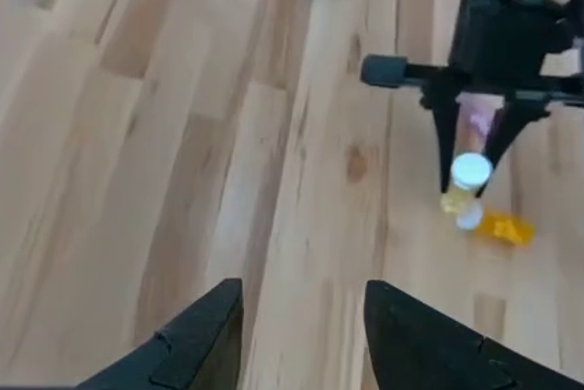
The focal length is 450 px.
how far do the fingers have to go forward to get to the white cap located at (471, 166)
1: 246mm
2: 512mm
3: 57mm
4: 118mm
1: 246mm
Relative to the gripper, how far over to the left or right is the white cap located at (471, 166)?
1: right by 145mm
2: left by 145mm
1: right by 145mm
